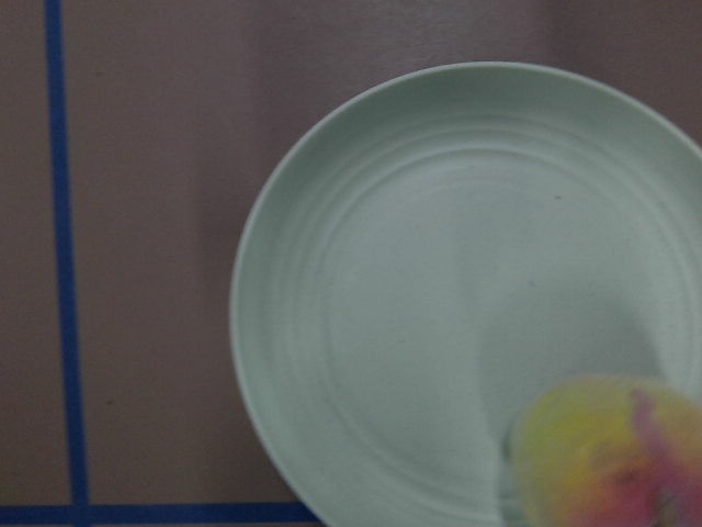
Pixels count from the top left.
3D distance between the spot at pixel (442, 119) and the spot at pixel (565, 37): 75 mm.
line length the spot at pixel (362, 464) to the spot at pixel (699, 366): 152 mm.
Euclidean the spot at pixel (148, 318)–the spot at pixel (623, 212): 229 mm.
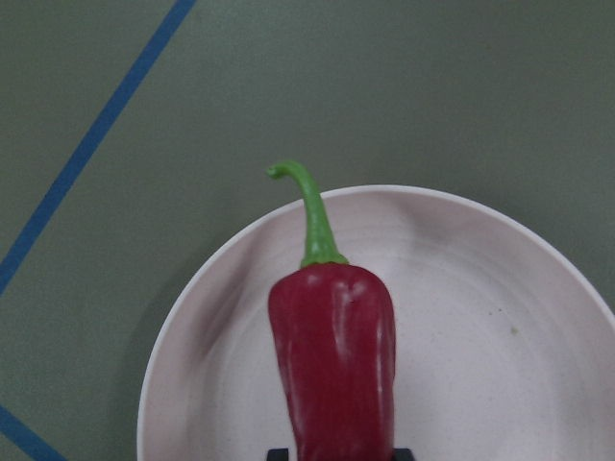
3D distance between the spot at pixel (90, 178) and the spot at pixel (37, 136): 41 mm.
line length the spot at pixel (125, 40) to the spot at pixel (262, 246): 146 mm.
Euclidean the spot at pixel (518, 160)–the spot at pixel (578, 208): 34 mm.
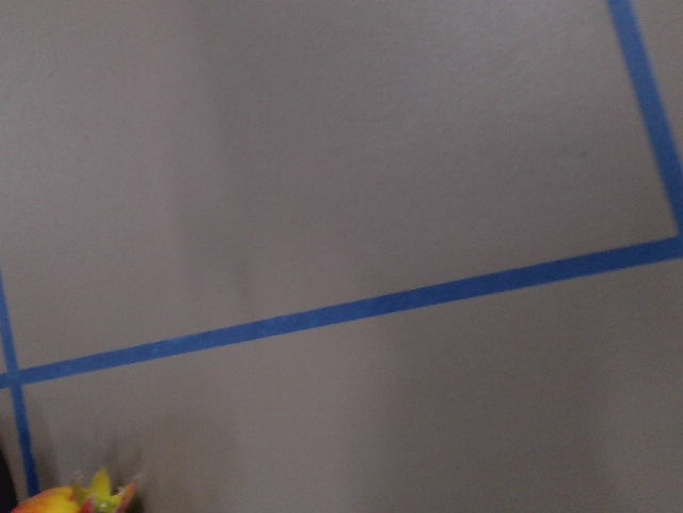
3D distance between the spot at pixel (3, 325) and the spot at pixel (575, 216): 348 mm.
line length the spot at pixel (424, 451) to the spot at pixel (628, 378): 101 mm.
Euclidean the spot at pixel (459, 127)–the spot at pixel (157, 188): 176 mm.
